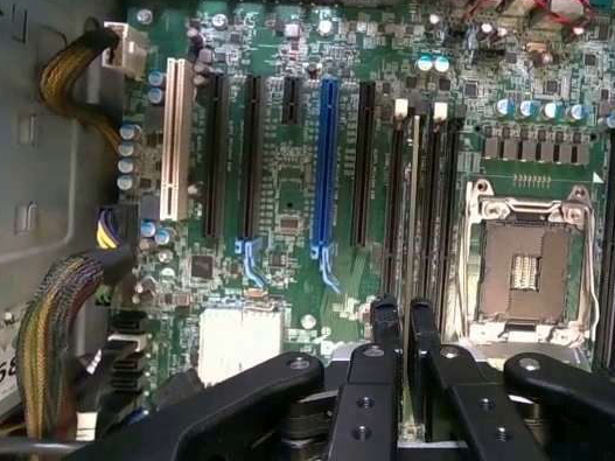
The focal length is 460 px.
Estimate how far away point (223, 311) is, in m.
0.255
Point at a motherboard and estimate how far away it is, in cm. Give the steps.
Position in the image: (327, 158)
Endpoints: (121, 194), (611, 175)
Apparent size = sqrt((611 - 121)**2 + (194 - 175)**2) = 490 px
Real size ~ 27.6 cm
Distance from the camera = focal length * real size / apparent size = 460 * 27.6 / 490 = 25.9 cm
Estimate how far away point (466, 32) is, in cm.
23.9
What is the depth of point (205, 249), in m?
0.257
